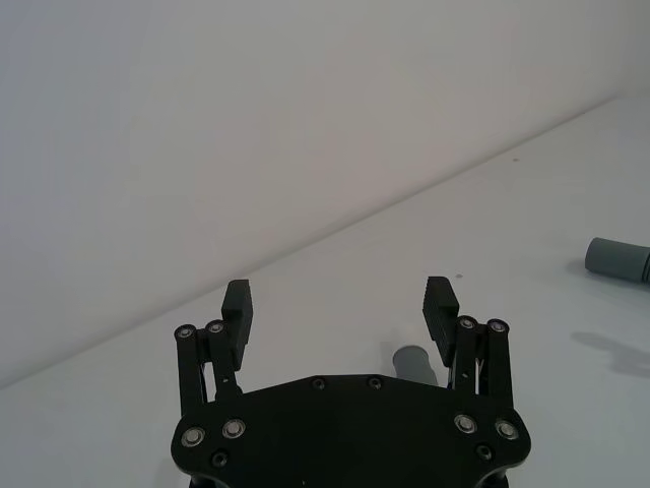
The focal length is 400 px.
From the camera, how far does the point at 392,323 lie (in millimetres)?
308

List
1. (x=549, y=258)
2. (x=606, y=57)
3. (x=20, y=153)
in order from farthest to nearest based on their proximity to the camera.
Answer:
(x=606, y=57)
(x=549, y=258)
(x=20, y=153)

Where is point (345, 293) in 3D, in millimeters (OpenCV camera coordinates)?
(19, 41, 348)

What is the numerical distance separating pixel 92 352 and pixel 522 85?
606 millimetres

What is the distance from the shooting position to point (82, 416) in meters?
0.272

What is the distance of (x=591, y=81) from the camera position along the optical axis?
64.3 cm

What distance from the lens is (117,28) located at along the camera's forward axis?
278mm

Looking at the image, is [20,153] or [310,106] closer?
[20,153]

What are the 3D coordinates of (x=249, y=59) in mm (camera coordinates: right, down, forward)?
(-63, -157, 336)

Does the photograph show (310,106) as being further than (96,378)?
Yes

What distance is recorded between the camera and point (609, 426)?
218mm

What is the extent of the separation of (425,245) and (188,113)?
0.248m

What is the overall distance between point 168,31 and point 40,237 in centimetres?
18.3

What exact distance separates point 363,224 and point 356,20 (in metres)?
0.204

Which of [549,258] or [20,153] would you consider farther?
[549,258]

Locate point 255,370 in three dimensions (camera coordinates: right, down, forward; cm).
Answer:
(-4.9, 8.9, 28.6)

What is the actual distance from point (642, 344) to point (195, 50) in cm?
38.3

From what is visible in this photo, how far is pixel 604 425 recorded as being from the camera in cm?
21.9

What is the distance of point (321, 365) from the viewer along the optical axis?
28.2cm

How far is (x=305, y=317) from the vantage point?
327mm

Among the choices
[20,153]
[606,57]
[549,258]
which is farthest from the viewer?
[606,57]

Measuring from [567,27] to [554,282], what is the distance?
1.411 ft

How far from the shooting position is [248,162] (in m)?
0.374
